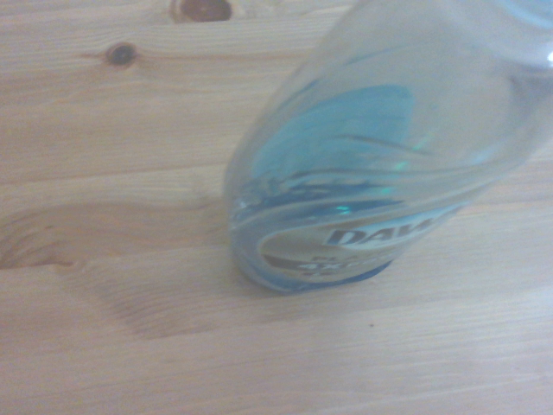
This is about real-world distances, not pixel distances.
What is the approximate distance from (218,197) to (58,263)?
0.094m

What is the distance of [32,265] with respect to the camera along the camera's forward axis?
28.5 centimetres

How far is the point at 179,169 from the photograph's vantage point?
1.001ft

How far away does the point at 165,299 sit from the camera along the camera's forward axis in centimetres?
28.5

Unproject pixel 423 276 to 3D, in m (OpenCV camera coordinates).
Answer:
(0.086, 0.036, 0.300)

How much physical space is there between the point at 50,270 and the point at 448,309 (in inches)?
8.68

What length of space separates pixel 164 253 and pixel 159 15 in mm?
152

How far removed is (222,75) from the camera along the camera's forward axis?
323 millimetres

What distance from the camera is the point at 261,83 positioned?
32.5 cm

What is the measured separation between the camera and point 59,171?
29.9 cm

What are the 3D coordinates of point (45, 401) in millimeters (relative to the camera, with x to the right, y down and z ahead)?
(-115, 95, 266)

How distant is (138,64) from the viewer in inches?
12.60

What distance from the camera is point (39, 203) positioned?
11.56 inches

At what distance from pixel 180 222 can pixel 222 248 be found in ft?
0.093

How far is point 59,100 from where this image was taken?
0.309 metres

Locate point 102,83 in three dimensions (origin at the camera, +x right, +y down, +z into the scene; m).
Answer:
(-0.103, -0.078, 0.315)

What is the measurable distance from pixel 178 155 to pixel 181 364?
118 millimetres

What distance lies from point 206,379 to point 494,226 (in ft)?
0.614
